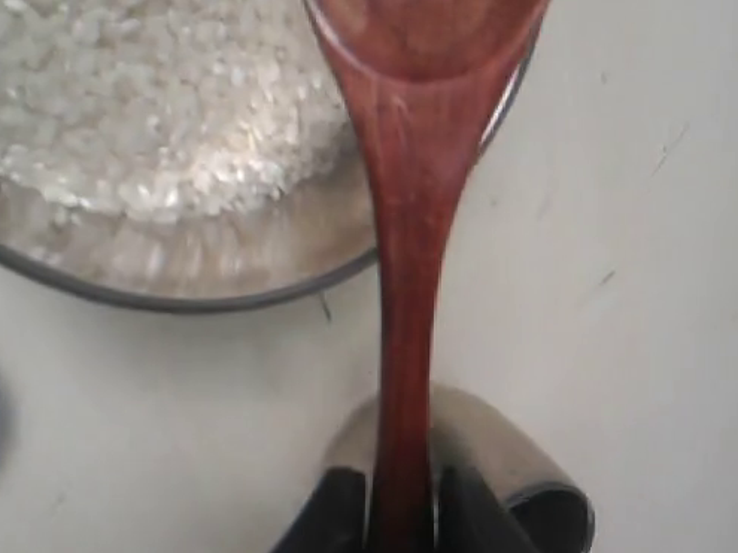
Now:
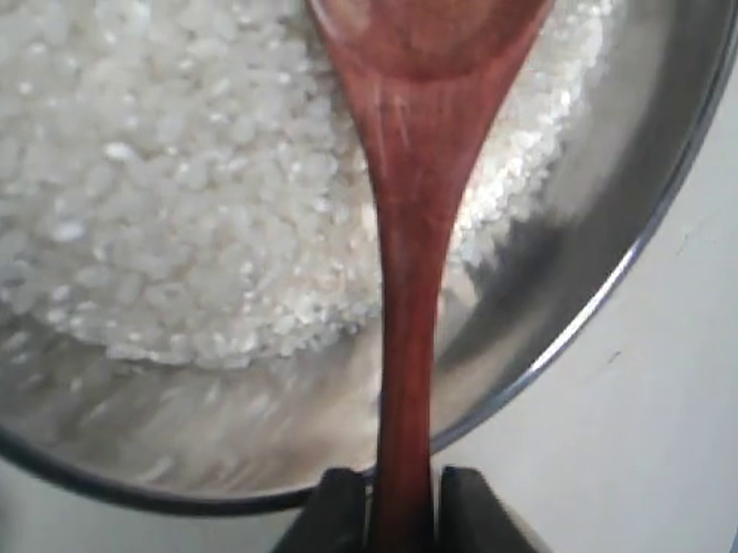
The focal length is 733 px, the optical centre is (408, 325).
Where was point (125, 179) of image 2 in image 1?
[25, 29]
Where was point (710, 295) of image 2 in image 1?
[706, 215]
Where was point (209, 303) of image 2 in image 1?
[124, 152]
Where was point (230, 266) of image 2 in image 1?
[136, 117]
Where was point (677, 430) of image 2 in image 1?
[701, 363]
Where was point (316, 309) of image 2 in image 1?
[231, 168]
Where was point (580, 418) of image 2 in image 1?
[582, 343]
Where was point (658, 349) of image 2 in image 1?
[657, 272]
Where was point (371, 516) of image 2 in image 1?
on the gripper
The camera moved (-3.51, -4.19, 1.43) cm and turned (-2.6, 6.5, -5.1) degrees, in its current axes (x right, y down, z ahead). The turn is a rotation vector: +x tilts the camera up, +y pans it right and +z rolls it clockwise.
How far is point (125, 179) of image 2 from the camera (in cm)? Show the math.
In image 1: (25, 29)
Lens distortion: small
Without the rotation = (25, 29) rotated by (2.6, -6.5, 5.1) degrees = (-65, -73)
Shift in y = -73 − 179 = -252 px
Pixels from centre = -73 − 325 = -398 px
Depth = (focal length × move down − pixels from centre × move ahead) / shift = (733 × (-4.19) − (-398) × 1.43) / (-252) = (-3071.27 − (-569.14)) / (-252) = -2502.13 / (-252) = 9.9 cm
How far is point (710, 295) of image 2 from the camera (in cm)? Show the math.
In image 1: (706, 215)
Lens distortion: small
Without the rotation = (706, 215) rotated by (2.6, -6.5, 5.1) degrees = (624, 208)
Shift in y = 208 − 295 = -87 px
Pixels from centre = 208 − 325 = -117 px
Depth = (focal length × move down − pixels from centre × move ahead) / shift = (733 × (-4.19) − (-117) × 1.43) / (-87) = (-3071.27 − (-167.31)) / (-87) = -2903.96 / (-87) = 33.4 cm
